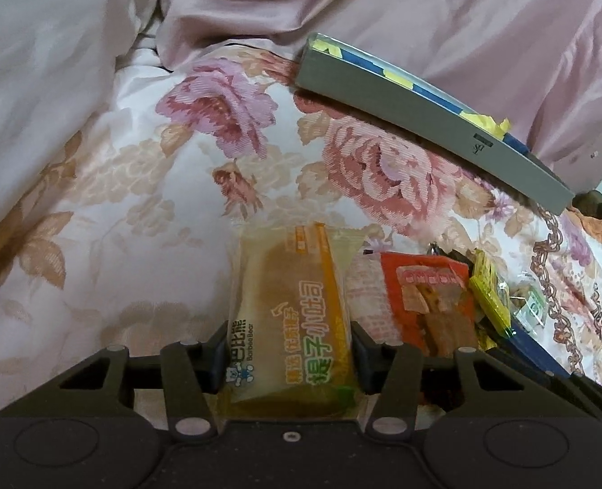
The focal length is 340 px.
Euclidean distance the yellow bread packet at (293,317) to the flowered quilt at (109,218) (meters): 0.147
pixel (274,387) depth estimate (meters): 0.103
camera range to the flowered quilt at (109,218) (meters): 0.193
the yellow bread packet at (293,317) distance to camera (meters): 0.123
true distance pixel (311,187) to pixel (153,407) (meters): 0.213
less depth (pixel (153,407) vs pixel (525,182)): pixel (153,407)
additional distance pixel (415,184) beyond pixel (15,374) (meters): 0.209
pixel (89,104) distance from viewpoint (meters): 0.177
